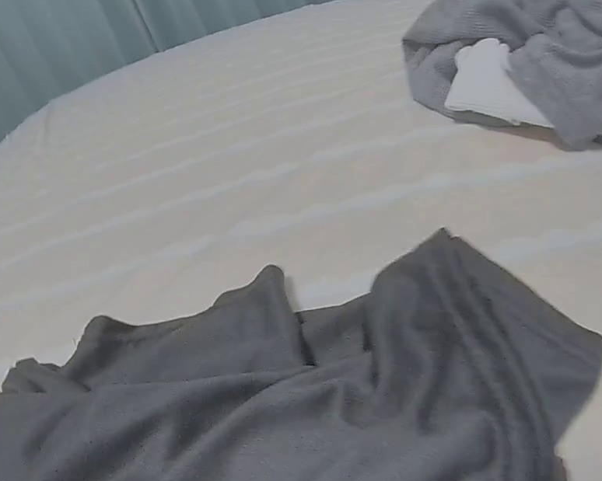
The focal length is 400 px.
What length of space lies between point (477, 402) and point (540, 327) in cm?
4.7

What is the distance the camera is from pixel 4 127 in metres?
1.757

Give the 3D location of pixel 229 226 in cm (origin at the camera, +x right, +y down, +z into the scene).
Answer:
(-5.3, -1.1, 30.3)

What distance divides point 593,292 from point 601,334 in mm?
27

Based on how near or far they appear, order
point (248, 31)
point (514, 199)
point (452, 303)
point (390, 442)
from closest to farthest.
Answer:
point (390, 442)
point (452, 303)
point (514, 199)
point (248, 31)

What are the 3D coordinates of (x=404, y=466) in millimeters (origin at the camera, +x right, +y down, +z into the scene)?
(35, 75, 117)

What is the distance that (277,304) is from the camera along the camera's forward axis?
20.5cm

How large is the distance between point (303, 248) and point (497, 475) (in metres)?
0.176

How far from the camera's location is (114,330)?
8.71 inches

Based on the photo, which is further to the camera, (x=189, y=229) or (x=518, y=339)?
(x=189, y=229)

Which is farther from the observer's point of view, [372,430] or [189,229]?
[189,229]

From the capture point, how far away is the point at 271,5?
4.655ft

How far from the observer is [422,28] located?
0.388m

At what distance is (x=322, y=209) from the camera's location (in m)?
0.285

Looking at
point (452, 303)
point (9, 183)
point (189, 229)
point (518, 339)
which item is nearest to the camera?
point (518, 339)

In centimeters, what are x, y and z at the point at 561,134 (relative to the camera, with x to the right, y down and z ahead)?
(18.4, -8.5, 25.9)

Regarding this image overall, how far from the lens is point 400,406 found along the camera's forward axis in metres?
0.141

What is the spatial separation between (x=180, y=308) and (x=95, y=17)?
66.77 inches

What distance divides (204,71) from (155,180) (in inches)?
17.12

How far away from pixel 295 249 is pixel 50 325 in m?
0.200

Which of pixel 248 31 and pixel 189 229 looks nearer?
pixel 189 229

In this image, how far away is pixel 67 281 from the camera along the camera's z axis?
322 millimetres

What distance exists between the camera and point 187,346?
0.203 m
